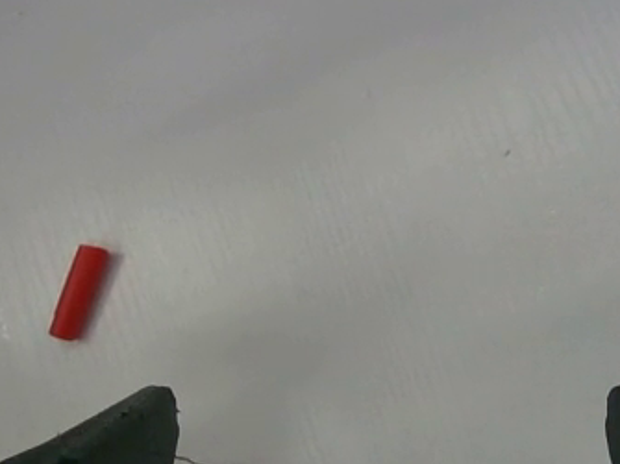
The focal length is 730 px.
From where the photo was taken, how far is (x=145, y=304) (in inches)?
12.26

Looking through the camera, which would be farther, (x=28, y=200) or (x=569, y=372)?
(x=28, y=200)

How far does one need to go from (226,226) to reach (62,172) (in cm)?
8.1

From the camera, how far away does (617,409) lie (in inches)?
5.35

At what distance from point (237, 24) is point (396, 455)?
0.190m

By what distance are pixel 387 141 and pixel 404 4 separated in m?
0.056

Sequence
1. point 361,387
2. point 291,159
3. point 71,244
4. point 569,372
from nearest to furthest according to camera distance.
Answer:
point 569,372 < point 361,387 < point 291,159 < point 71,244

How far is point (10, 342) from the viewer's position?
0.326m

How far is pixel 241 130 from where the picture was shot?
0.313 m

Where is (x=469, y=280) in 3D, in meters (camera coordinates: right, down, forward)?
(0.061, 0.018, 0.275)

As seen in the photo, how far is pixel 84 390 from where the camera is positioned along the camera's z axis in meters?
0.312

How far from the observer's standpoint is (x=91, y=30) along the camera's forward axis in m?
0.342

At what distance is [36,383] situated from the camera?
0.319 meters

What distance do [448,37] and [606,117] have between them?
0.069 m

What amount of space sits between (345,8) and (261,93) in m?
0.048

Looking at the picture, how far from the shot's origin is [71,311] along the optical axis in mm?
312

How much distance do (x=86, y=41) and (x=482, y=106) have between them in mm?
176

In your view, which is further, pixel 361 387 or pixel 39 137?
pixel 39 137

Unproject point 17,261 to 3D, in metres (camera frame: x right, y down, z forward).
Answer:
(-0.126, 0.014, 0.332)

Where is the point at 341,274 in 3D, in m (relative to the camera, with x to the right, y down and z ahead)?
(0.013, 0.017, 0.290)

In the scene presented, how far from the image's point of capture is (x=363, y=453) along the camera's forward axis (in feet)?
0.898

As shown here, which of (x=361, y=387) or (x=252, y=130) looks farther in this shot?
(x=252, y=130)

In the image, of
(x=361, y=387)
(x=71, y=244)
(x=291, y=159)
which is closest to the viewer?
(x=361, y=387)
